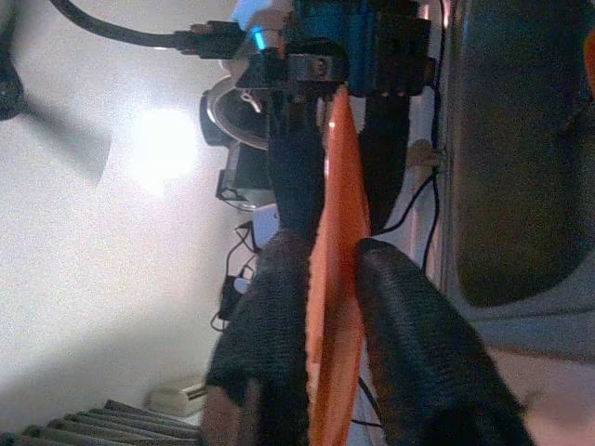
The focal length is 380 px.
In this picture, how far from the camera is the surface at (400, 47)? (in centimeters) 15 cm
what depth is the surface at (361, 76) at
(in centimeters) 16 cm
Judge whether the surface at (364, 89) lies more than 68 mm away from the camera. Yes
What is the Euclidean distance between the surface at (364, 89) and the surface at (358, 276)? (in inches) 4 in
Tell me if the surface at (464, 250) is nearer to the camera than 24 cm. No
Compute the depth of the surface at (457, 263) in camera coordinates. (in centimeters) 46 cm
